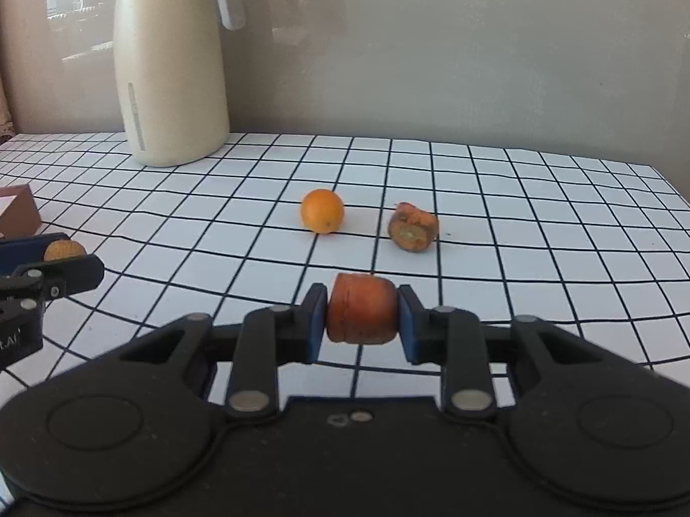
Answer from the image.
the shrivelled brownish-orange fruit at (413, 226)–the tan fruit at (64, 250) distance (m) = 0.218
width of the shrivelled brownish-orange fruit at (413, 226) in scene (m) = 0.035
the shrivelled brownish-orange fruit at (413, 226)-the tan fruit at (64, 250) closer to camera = tan fruit
